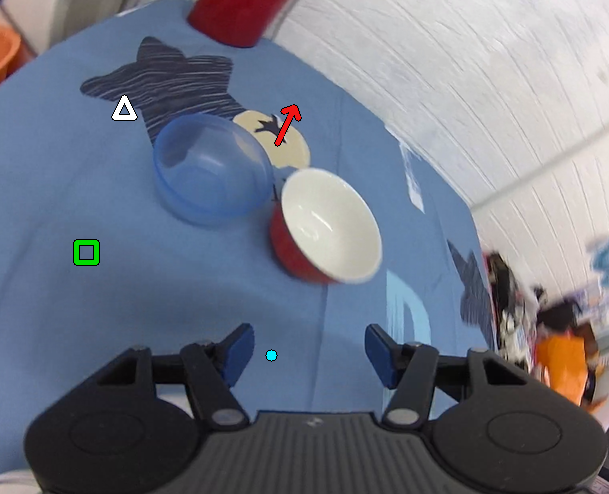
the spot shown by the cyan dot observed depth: 22 centimeters.
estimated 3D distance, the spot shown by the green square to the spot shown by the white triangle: 15 centimeters.
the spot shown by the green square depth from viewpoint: 17 centimeters.
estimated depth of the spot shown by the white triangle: 23 centimeters.
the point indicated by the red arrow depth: 40 centimeters.
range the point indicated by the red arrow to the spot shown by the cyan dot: 33 centimeters.
